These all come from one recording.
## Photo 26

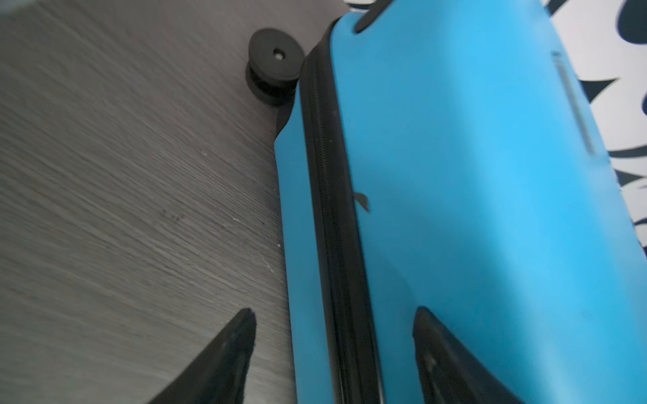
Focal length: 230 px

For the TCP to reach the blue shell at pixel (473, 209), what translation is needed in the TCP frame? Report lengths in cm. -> 5.4 cm right / 4.5 cm up / 1.2 cm forward
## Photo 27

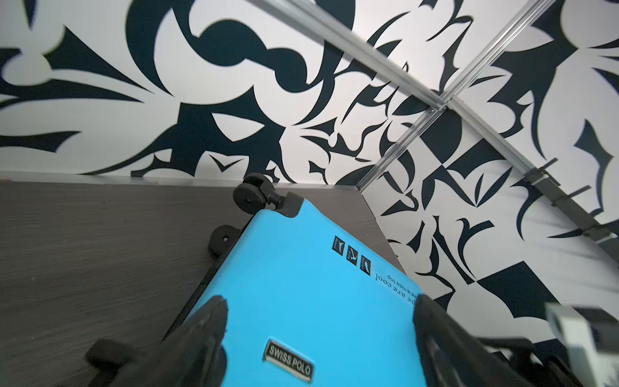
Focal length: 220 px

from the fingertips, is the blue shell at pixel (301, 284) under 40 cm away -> yep
